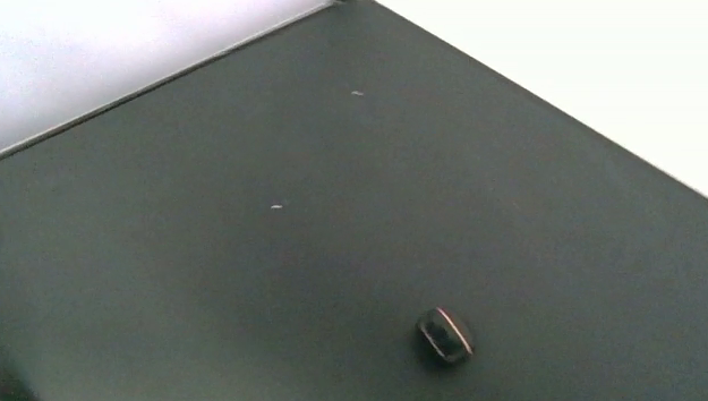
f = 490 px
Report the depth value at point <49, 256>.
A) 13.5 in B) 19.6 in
B)
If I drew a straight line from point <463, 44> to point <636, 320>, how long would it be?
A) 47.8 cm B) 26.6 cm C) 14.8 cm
A)
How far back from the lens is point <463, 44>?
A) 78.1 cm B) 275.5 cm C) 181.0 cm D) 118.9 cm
A)
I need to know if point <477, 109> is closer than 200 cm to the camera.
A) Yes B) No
A)
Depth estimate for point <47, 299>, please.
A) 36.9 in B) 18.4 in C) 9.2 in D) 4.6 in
B)
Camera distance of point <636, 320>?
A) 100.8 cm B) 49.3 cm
B)
